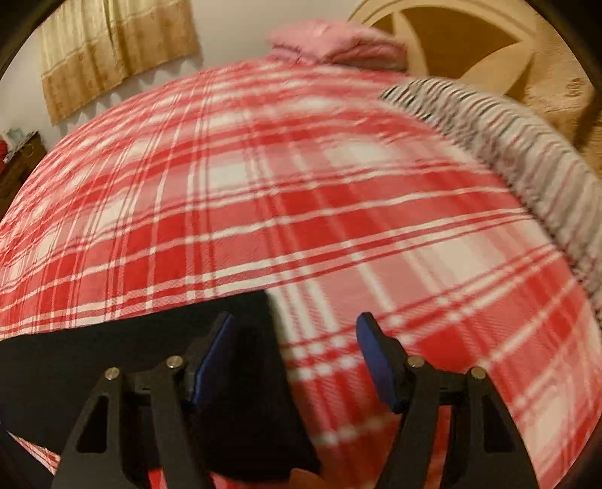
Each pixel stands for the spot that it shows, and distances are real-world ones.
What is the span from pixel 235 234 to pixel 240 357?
0.096 meters

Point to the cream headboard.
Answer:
[470,38]

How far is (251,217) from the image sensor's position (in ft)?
0.606

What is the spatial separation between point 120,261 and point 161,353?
0.113 meters

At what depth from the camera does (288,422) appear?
0.306 ft

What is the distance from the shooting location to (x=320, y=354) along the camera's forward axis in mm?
119

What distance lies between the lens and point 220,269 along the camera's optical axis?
157 millimetres

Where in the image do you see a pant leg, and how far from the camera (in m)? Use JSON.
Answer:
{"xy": [240, 338], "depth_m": 0.119}

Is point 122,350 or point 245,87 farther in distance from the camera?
point 245,87

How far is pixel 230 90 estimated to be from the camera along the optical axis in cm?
42.2

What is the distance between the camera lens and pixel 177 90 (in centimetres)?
52.4

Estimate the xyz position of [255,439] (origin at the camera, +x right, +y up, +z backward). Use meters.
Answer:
(-0.019, -0.088, -0.086)

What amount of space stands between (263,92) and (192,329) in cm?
46.3

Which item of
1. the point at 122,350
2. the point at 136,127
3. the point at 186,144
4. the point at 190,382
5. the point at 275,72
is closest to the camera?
the point at 190,382

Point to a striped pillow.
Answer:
(527, 150)

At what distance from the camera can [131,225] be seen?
0.635 ft

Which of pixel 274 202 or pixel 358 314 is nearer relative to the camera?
pixel 358 314

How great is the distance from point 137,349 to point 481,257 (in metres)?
0.258

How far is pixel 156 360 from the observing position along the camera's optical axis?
10.8cm

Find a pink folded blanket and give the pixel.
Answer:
(338, 45)

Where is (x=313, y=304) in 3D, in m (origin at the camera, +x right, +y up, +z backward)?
(0.011, -0.028, -0.137)
